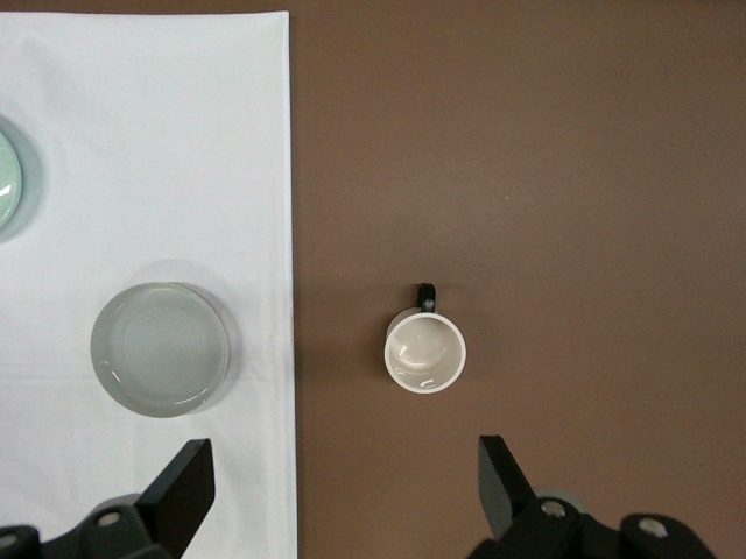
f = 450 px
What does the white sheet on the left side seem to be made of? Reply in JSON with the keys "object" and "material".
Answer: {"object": "white sheet", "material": "fabric"}
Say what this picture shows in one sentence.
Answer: A white mug with a black handle sits on a brown surface beside a white cloth holding a grey plate and part of a pale green dish, with black gripper fingers at the bottom.
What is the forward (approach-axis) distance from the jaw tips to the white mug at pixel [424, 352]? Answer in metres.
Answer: roughly 0.432 meters
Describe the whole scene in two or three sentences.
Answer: The camera looks down on a brown surface whose left side is covered by a white cloth. A round grey plate lies on the cloth, with a pale green dish partly cut off at the left edge, and a white mug with a black handle stands on the bare brown area. Two black gripper fingers reach in from the bottom of the view.
